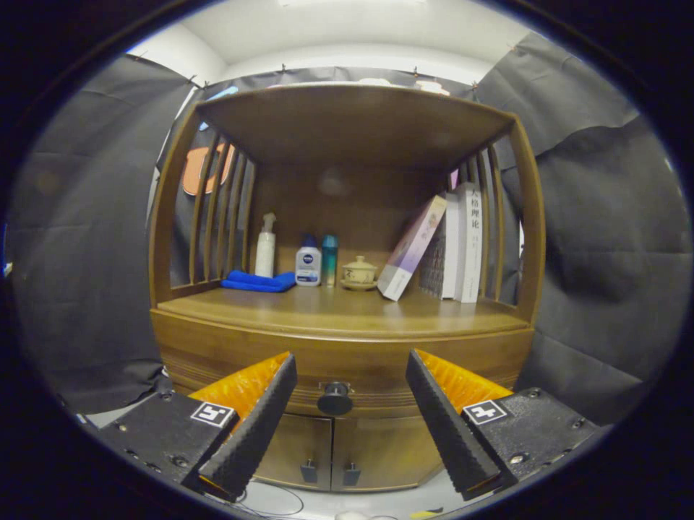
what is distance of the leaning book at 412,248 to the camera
Its depth is about 41.4 cm.
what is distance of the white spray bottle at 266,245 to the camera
Its depth is about 55.3 cm.
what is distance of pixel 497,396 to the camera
Its depth is about 7.1 cm.
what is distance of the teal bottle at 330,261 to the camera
Its depth is about 57.8 cm.
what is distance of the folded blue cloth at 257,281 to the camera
Its depth is about 45.5 cm.
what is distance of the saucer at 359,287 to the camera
Its depth is about 51.5 cm.
